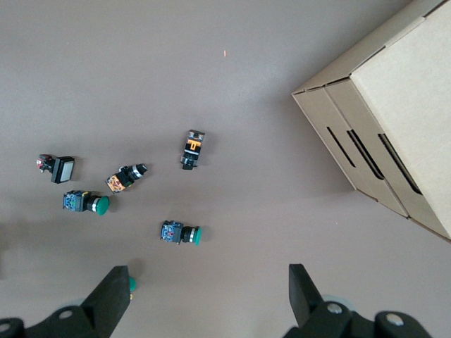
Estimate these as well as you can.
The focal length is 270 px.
How far in front of the tool tip does the green-capped push buttons at [180, 232] sit along the tool axis, ignoring sideways offset? Round it.
15 inches
Gripper needs to go left or right to reach the green-capped push buttons at [180, 232]?
left
